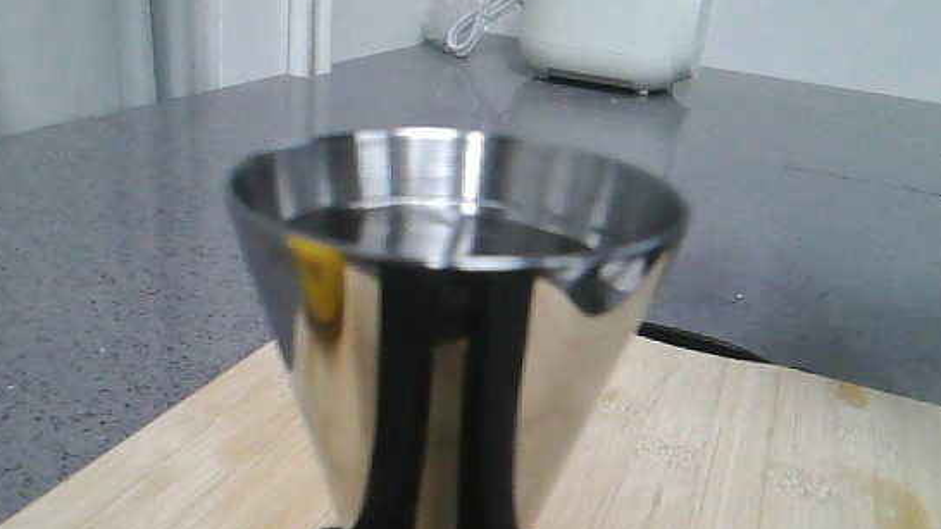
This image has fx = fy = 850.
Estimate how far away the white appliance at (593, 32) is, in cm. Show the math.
Real size ≈ 20.3 cm
Endpoints: (519, 32), (704, 32)
Apparent size = 704 - 519 = 185 px
Distance from the camera = focal length * real size / apparent size = 850 * 20.3 / 185 = 93.3 cm
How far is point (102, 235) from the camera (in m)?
0.443
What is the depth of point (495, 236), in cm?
10.8
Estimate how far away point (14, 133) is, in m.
0.584
